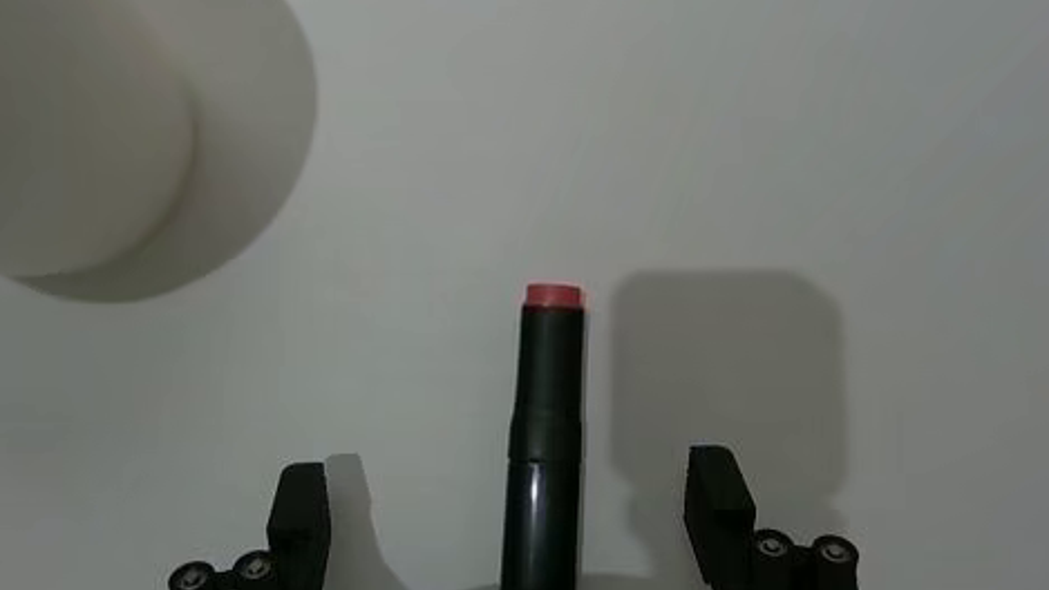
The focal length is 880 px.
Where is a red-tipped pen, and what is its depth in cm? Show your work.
Pixel: (537, 405)
Endpoints: (509, 471), (580, 475)
Size in pixels = sqrt((580 - 509)**2 + (475 - 471)**2) = 71 px
Real size ~ 1.4 cm
Distance from the camera = focal length * real size / size in pixels = 880 * 1.4 / 71 = 17.4 cm
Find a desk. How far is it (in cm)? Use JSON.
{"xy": [895, 21], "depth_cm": 21.4}
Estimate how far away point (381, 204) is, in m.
0.206
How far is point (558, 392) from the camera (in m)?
0.180
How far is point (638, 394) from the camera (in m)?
0.197
